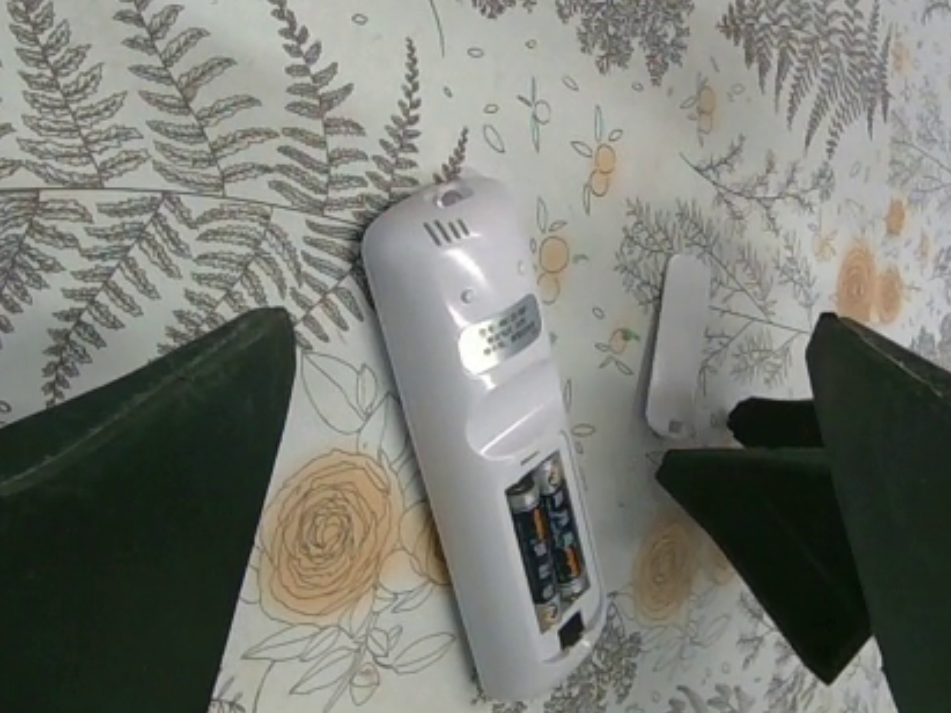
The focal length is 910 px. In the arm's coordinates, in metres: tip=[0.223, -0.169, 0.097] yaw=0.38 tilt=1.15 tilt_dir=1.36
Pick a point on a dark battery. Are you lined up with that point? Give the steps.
Dark battery: at (549, 475)
Where the gripper would land if lowered straight down: (276, 305)
Offset right in the picture ≈ 0.069 m
Offset up in the picture ≈ -0.049 m
Picture right, in the arm's axes = (cos(yaw), sin(yaw)) = (cos(0.38), sin(0.38)) = (0.929, 0.371)
Picture up, in the arm's axes = (-sin(yaw), cos(yaw)) = (-0.371, 0.929)
Move = offset right × picture right + offset up × picture up = 0.069 × (0.929, 0.371) + (-0.049) × (-0.371, 0.929) = (0.082, -0.020) m
Target = tip + move = (0.223, -0.169) + (0.082, -0.020) = (0.305, -0.189) m
Distance to move = √(0.082² + (-0.020)²) = 0.084 m
Lined up (within 0.02 m)? 0.084 ≥ 0.02, so no
